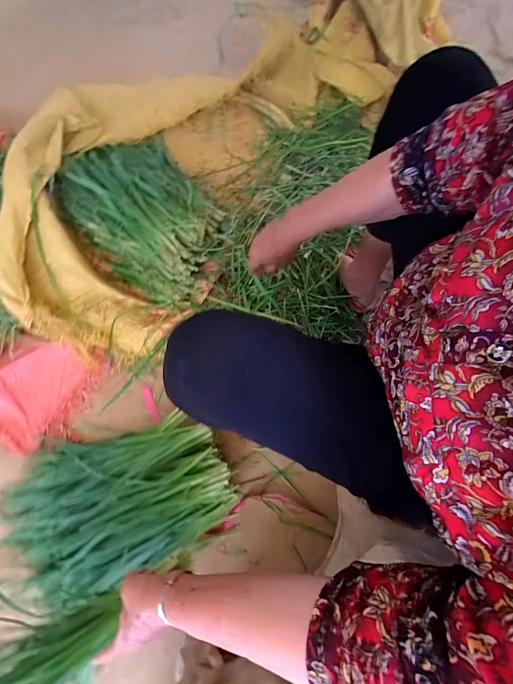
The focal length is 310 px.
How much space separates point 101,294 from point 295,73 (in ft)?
2.798

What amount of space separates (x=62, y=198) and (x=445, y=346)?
3.020 ft

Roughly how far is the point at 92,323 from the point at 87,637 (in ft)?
1.999

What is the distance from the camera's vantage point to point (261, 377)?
38.6cm

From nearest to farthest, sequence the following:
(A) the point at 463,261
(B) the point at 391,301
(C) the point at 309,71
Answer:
(A) the point at 463,261 → (B) the point at 391,301 → (C) the point at 309,71

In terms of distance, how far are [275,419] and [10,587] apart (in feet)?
2.320

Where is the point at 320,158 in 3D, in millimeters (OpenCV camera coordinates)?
(178, -509, 896)

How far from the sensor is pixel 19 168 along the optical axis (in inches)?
29.07

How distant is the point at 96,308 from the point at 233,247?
1.242ft

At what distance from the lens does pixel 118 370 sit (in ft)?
2.483

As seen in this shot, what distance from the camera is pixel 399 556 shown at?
0.487 metres

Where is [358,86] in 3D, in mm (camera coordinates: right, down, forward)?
(311, -776, 991)

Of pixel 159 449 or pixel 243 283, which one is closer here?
pixel 159 449

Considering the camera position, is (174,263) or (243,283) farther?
(243,283)

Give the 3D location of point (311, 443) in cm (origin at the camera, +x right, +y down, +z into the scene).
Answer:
(6.7, 12.5, 37.3)

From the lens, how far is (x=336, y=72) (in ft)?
3.151

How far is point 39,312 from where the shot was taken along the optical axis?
2.389ft

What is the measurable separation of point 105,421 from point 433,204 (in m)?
0.761

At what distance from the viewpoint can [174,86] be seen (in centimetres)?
90.6

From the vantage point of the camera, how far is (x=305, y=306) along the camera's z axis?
776 millimetres

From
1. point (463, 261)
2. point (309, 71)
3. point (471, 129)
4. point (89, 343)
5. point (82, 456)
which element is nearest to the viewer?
point (463, 261)

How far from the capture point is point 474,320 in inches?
9.93

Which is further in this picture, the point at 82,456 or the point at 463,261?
the point at 82,456
